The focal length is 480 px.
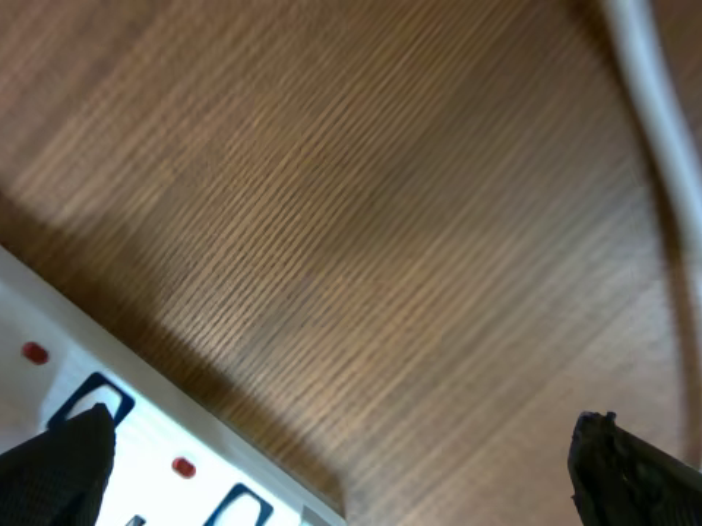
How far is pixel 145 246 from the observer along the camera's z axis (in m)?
0.149

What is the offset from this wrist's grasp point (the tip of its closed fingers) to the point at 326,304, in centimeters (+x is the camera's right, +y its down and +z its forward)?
(-0.6, -2.1, 6.1)

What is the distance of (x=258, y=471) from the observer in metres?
0.149

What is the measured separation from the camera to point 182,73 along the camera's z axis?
142 millimetres

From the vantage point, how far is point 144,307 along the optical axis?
0.152 m

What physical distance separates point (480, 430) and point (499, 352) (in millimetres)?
29

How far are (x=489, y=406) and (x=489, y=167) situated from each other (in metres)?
0.082

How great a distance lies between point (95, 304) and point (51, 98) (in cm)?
6.5

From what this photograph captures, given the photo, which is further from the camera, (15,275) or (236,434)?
(236,434)

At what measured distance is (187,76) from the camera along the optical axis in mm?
142

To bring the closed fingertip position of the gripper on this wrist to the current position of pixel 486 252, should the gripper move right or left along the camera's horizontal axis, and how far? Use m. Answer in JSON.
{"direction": "right", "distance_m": 0.046}

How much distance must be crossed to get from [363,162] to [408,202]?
19mm

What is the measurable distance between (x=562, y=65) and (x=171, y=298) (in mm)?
144

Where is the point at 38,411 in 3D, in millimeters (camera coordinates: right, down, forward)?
(-83, 40, 124)

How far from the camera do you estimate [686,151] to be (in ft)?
0.497

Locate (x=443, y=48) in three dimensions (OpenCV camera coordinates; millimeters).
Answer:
(29, -66, 146)

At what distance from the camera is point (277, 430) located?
16.2 centimetres

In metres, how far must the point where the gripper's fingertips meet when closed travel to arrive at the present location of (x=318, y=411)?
0.069

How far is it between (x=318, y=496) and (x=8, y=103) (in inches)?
6.34

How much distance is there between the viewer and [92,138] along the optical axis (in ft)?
0.469

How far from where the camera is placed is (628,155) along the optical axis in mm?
155

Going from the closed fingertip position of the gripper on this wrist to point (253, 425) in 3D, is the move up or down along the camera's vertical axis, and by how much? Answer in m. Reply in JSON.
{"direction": "down", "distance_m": 0.021}

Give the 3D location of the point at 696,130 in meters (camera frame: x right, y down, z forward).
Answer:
(0.113, -0.043, 0.154)
